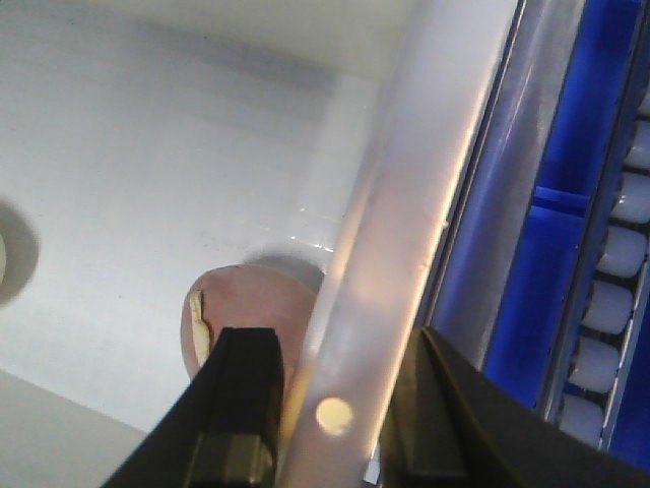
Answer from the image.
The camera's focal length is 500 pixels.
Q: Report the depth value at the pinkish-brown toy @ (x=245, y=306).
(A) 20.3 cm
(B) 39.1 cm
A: A
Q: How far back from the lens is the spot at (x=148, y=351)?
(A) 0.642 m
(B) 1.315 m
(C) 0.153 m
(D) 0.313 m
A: D
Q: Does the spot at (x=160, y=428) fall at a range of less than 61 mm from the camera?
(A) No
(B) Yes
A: A
